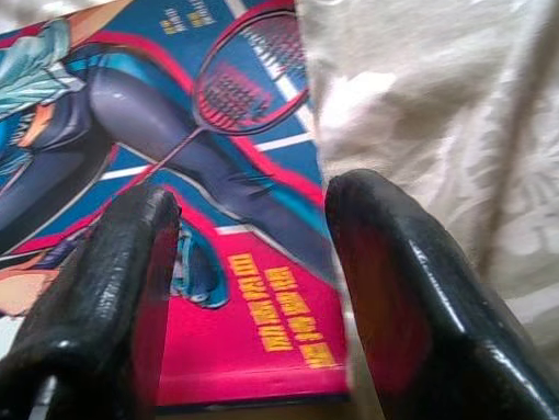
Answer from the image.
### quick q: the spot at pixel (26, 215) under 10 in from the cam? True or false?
true

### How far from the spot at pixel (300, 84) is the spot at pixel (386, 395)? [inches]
3.7

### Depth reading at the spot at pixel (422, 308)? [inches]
2.4

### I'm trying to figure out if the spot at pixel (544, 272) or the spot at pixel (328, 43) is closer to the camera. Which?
spot at pixel (544, 272)

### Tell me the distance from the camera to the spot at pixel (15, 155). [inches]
5.8

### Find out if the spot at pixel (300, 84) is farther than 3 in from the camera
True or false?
true

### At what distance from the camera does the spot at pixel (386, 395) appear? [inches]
3.4

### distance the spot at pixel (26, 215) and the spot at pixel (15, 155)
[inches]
1.0

